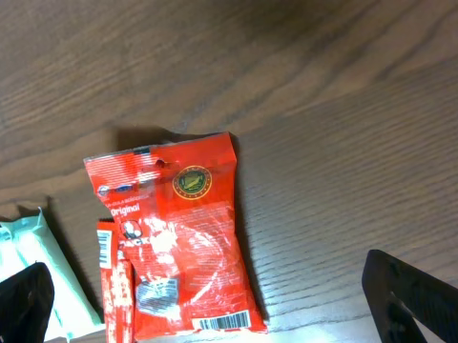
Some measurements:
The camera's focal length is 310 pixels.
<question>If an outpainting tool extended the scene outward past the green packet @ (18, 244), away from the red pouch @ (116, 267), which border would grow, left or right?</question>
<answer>left</answer>
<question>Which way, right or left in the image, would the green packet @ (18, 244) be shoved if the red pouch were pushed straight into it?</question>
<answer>left</answer>
